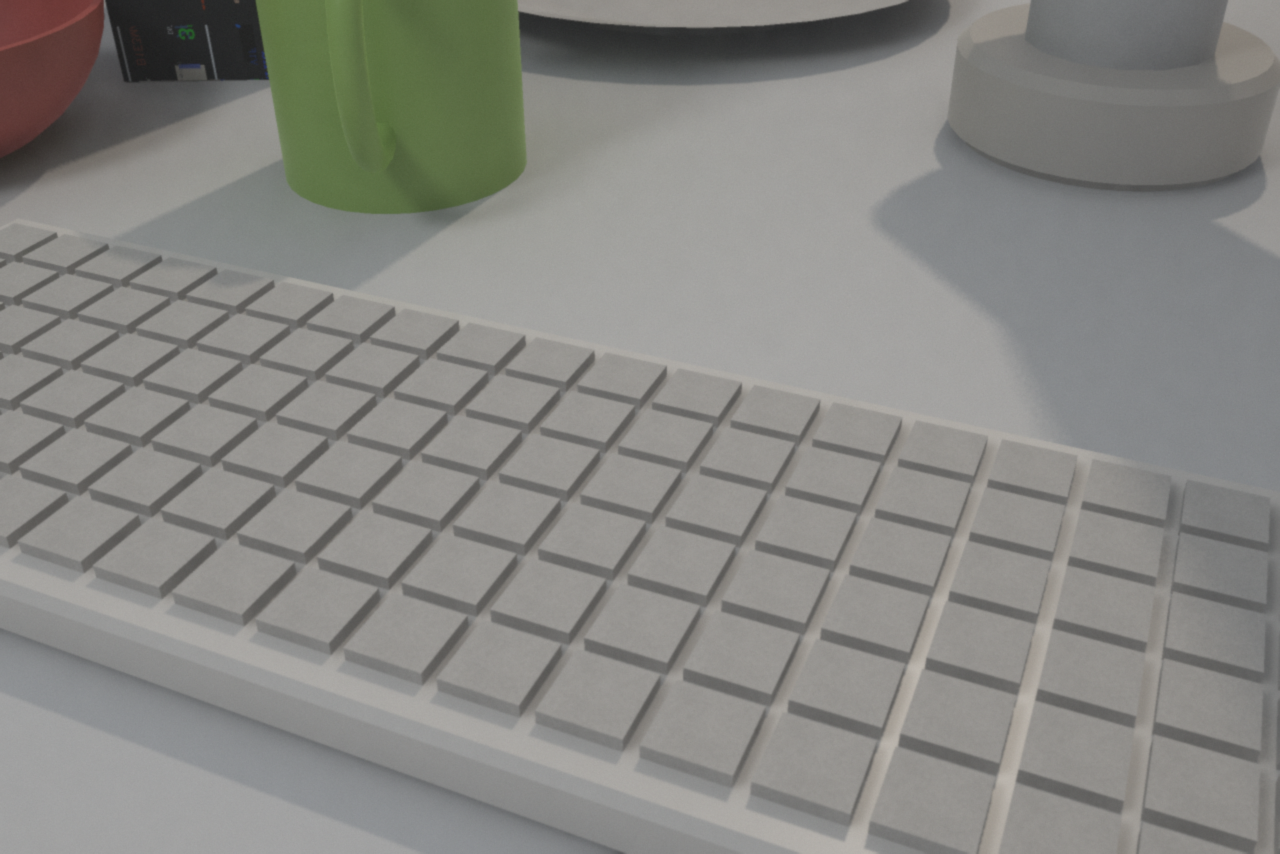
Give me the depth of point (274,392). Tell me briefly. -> Maybe 29.5 centimeters.
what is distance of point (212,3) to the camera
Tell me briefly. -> 50.8 centimeters, roughly.
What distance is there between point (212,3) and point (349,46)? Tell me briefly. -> The distance is about 19.3 centimeters.
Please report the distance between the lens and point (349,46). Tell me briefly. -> Roughly 35.0 centimeters from the viewpoint.
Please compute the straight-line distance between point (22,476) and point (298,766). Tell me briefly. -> Roughly 9.9 centimeters.
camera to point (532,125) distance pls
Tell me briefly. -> 48.2 centimeters or so.
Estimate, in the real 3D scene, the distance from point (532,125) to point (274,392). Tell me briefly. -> The distance is about 22.0 centimeters.
